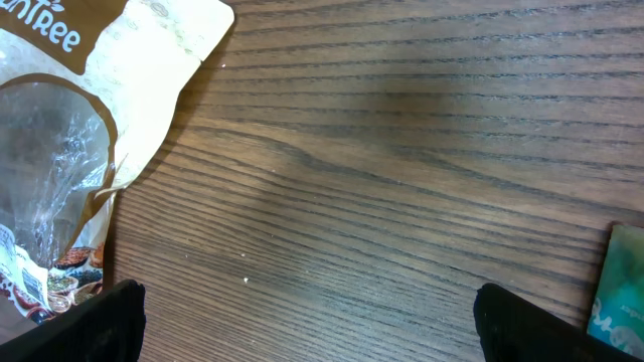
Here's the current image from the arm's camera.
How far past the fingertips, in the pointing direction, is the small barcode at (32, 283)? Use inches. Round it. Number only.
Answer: 3
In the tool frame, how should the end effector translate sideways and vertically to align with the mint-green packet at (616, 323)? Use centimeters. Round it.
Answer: right by 10, down by 2
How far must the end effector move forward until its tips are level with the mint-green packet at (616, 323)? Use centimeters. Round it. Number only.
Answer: 1
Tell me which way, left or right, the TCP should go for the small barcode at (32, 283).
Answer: left
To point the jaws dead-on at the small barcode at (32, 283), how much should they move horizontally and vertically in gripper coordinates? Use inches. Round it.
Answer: left by 6, down by 2
